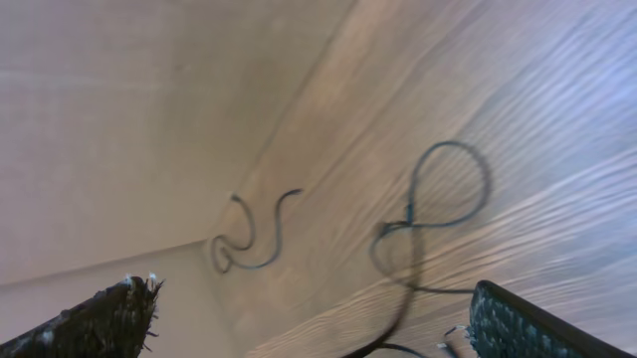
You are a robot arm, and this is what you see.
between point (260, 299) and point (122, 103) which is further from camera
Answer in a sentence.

It's point (260, 299).

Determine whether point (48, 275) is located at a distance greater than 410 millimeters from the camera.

Yes.

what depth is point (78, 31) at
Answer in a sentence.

It's 362 millimeters away.

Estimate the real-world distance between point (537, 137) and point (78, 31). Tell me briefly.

Close to 525 millimeters.

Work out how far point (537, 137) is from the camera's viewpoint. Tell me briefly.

Maybe 348 millimeters.

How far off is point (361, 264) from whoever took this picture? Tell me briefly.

Depth: 568 millimeters.

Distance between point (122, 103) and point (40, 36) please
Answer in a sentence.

It comes to 134 millimeters.

